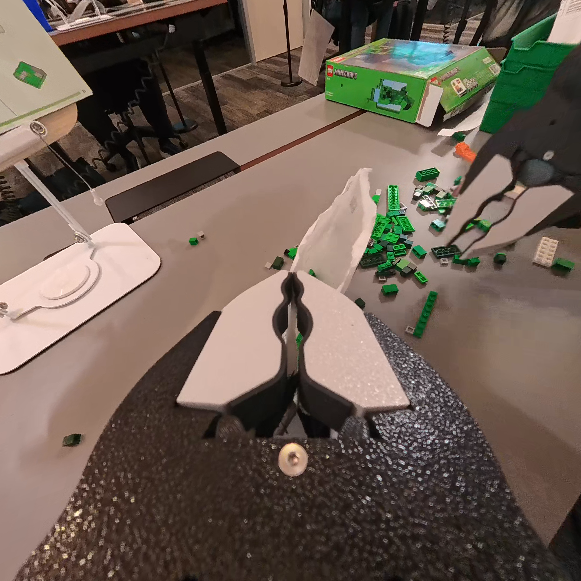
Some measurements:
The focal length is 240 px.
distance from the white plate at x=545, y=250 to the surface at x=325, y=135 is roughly 0.442 m
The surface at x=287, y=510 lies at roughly 0.043 m from the camera.
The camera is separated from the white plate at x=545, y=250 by 0.300 m.
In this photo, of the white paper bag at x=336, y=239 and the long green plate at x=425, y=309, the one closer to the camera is the white paper bag.
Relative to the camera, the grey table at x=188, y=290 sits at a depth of 0.325 m.
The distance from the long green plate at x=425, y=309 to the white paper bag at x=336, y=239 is 0.176 m.
